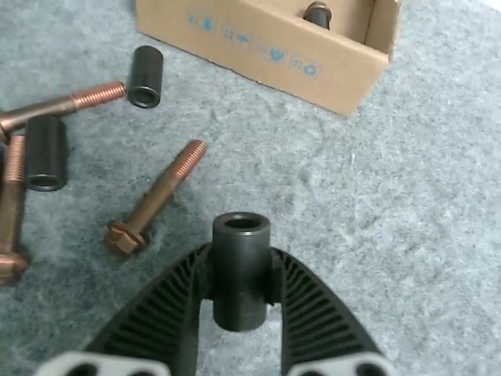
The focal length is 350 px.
I'd like to know the width of the sleeve. A rough figure will do. Spell it out.

twenty millimetres

How much length does the sleeve have? A rough figure will do. Spell it out.

forty-one millimetres

Between the cardboard box and the sleeve, which is further from where the shot was taken?

the cardboard box

